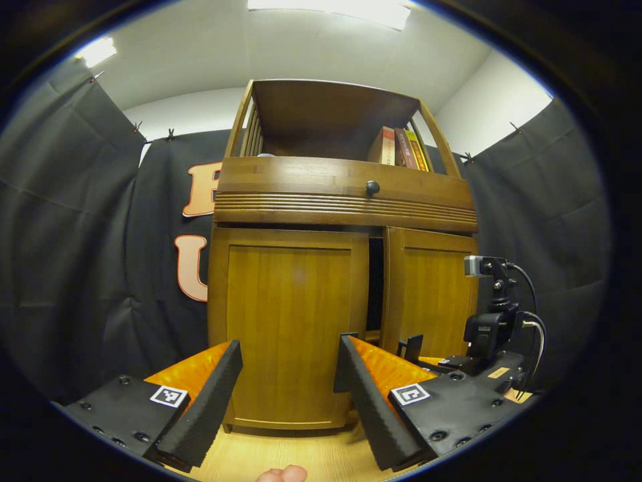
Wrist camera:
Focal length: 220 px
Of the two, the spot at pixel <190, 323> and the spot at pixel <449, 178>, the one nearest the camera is the spot at pixel <449, 178>.
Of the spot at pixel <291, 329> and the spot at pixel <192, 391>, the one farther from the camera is the spot at pixel <291, 329>.
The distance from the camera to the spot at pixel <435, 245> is 15.4 inches.
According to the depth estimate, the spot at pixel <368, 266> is 14.9 inches from the camera.
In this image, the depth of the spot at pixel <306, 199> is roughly 14.3 inches.
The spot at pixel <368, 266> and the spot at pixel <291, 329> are 7.3 inches apart.
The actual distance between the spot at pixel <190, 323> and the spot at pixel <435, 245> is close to 37.2 inches.
